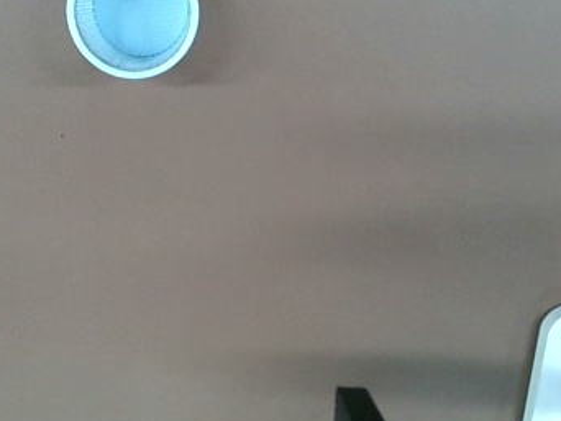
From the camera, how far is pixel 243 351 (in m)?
0.619

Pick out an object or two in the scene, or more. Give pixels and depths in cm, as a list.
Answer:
- blue cup (133, 10): 49.7 cm

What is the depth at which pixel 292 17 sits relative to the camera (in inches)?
20.58

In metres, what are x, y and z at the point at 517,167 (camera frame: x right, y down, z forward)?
(0.208, -0.039, 0.594)

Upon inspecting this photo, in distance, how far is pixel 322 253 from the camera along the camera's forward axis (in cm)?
59.5

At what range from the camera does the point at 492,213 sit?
605 millimetres

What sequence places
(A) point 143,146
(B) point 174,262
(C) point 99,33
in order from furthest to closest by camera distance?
(B) point 174,262 > (A) point 143,146 > (C) point 99,33

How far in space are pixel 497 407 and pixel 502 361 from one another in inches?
2.04

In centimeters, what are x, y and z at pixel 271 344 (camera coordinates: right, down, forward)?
(-1.0, 12.8, 62.0)

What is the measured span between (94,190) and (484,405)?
439 millimetres

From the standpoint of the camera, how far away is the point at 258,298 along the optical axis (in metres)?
0.603

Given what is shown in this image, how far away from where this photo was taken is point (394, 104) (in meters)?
0.559

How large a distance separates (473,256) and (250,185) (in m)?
0.219

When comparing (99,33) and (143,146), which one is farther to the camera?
(143,146)

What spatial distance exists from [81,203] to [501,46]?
38.6cm

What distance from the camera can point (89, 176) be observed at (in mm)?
543

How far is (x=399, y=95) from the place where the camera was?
1.829 feet

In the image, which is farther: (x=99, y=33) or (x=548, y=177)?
(x=548, y=177)
